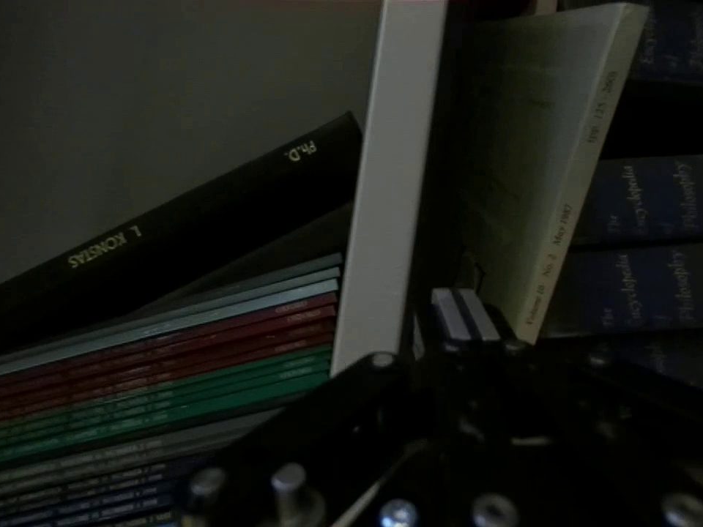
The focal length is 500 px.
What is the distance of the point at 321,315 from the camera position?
1.017ft

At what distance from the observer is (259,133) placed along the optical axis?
48.9cm

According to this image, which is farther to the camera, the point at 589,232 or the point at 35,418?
the point at 35,418

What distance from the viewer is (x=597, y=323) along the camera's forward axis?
0.25 metres

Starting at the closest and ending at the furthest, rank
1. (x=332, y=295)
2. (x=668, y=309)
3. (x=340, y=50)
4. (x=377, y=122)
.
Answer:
(x=377, y=122)
(x=668, y=309)
(x=332, y=295)
(x=340, y=50)

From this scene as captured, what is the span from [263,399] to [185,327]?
68 millimetres

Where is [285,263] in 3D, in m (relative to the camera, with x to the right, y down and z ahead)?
(-0.064, 0.000, 0.485)

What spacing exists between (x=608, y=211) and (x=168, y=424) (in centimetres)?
29.0

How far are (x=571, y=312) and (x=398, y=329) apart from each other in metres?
0.11

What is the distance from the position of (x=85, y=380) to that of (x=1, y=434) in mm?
62

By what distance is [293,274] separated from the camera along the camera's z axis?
320 millimetres

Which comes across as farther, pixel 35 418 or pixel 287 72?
pixel 287 72

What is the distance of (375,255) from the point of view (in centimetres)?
19.4

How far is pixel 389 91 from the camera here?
0.19 m

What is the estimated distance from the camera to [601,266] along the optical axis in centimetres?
25.9

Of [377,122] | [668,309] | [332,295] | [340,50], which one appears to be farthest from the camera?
[340,50]

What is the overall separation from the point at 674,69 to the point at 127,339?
35.0cm

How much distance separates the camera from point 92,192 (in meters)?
0.49

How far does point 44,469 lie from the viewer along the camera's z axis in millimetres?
322

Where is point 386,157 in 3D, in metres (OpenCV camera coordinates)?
(0.014, -0.041, 0.194)

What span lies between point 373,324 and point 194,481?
116mm

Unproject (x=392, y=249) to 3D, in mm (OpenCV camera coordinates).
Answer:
(16, -6, 194)

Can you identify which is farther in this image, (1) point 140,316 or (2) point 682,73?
(1) point 140,316
